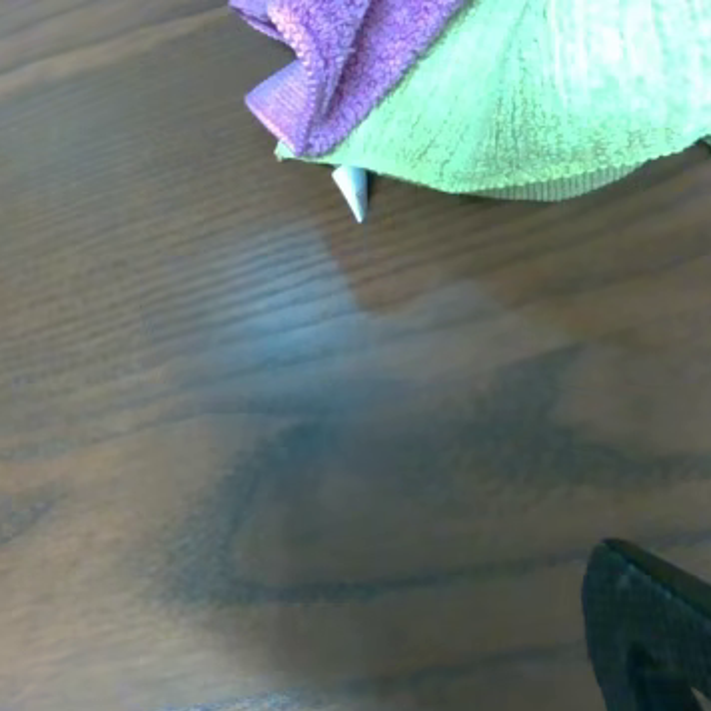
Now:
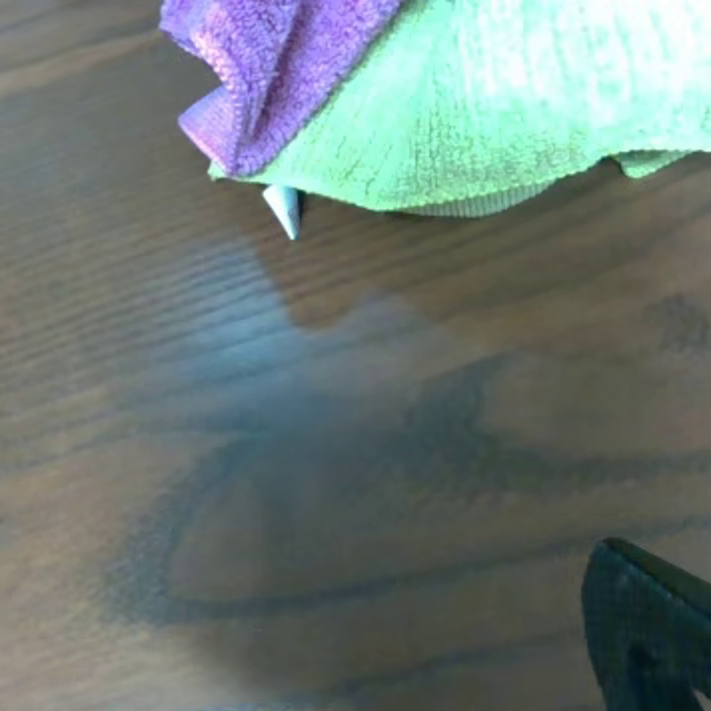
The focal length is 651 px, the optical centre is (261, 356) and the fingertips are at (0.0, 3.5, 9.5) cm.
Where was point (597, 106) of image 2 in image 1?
[699, 83]
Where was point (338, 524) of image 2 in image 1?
[404, 511]
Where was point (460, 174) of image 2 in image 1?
[544, 155]
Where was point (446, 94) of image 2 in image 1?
[532, 71]
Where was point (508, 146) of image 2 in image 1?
[598, 126]
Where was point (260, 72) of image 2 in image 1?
[337, 48]
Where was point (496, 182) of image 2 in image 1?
[582, 164]
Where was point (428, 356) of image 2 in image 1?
[500, 344]
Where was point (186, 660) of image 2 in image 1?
[246, 641]
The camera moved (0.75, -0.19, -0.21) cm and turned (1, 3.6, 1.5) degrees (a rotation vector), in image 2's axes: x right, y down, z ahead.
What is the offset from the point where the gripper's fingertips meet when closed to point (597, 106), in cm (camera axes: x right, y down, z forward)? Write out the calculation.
Same point in image 1: (699, 83)
Lens distortion: small
With the camera's turn undone = (699, 83) rotated by (-1, -3.6, -1.5) degrees = (632, 96)
Disparity in x = 632 − 597 = 35 px
Pixels from centre = 632 − 261 = 371 px
Depth = (focal length × move right − pixels from centre × move ahead) / disparity = (651 × 0.75 − 371 × (-0.21)) / 35 = (488.25 − (-77.91)) / 35 = 566.16 / 35 = 16.2 cm
Right of the camera ≈ 8.5 cm
Down from the camera ≈ -6.3 cm
From the fingertips = (right, down, depth) − fingertips = (8.5, -6.3, 16.2) − (0.0, 3.5, 9.5) = (8.5, -9.8, 6.7) cm
Would closing now pinch that exact spot? no
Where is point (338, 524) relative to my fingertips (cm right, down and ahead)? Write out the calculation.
Same point in image 1: (404, 511)
Lens distortion: small
With the camera's turn undone = (404, 511) rotated by (-1, -3.6, -1.5) degrees = (366, 518)
Disparity in x = 366 − 338 = 28 px
Pixels from centre = 366 − 261 = 105 px
Depth = (focal length × move right − pixels from centre × move ahead) / disparity = (651 × 0.75 − 105 × (-0.21)) / 28 = (488.25 − (-22.05)) / 28 = 510.3 / 28 = 18.2 cm
Right of the camera = (x − centre x) × depth / focal length = (338 − 261) × 18.2 / 651 = 2.2 cm
Down from the camera = (y − centre y) × depth / focal length = (524 − 356) × 18.2 / 651 = 4.7 cm
From the fingertips = (right, down, depth) − fingertips = (2.2, 4.7, 18.2) − (0.0, 3.5, 9.5) = (2.2, 1.2, 8.7) cm
Would closing now pinch that exact spot? no
